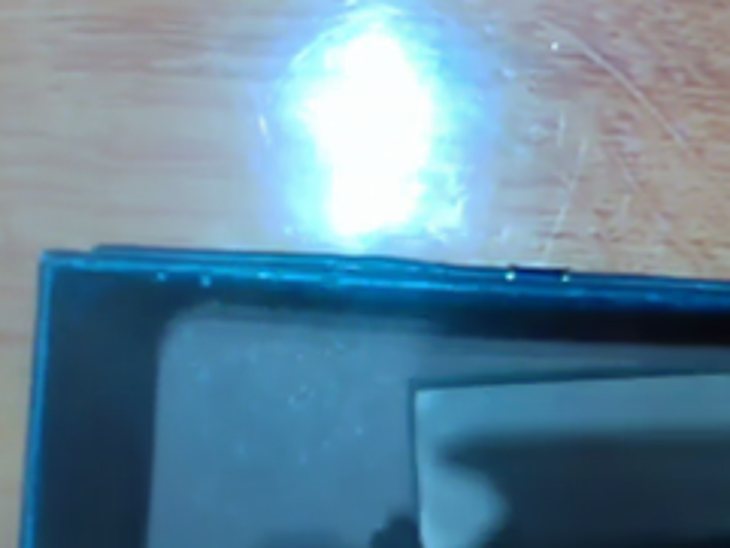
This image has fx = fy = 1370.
<question>Determine whether the spot at pixel 225,101 is positioned at a distance of less than 0.5 m from the camera. (yes/no)</question>
<answer>Yes</answer>
<question>How far into the scene is the spot at pixel 352,28, counting from the camera? Use m. Reply in plain English.</question>
<answer>From where the picture was taken, the spot at pixel 352,28 is about 0.259 m away.</answer>
<question>What's the depth of the spot at pixel 92,234 in this frame? Use m. Reply in plain English.</question>
<answer>The z-distance from the camera to the spot at pixel 92,234 is 0.261 m.</answer>
<question>How far away from the viewer does the spot at pixel 31,155 sit? Use m. Reply in plain English.</question>
<answer>The estimated depth of the spot at pixel 31,155 from the camera is 0.262 m.</answer>
<question>Need depth of the spot at pixel 361,495 from the camera. Use m. Reply in plain English.</question>
<answer>The camera's distance to the spot at pixel 361,495 comes out to 0.253 m.</answer>
<question>Estimate the camera's range to the spot at pixel 246,149. Use m. Reply in plain English.</question>
<answer>The picture puts the spot at pixel 246,149 at a depth of 0.260 m.</answer>
<question>Checking: how far is the spot at pixel 619,195 from my camera right now? Use m. Reply in plain English.</question>
<answer>Relative to the camera, the spot at pixel 619,195 sits at a depth of 0.258 m.</answer>
